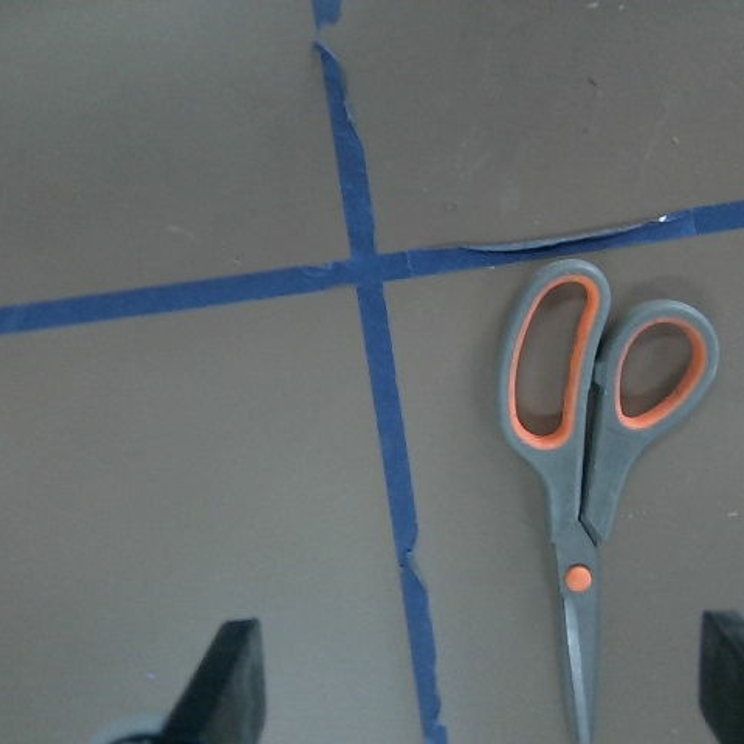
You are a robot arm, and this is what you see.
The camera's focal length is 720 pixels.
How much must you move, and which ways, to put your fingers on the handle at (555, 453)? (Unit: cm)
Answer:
Right: 3.7 cm, up: 1.7 cm, forward: 11.2 cm
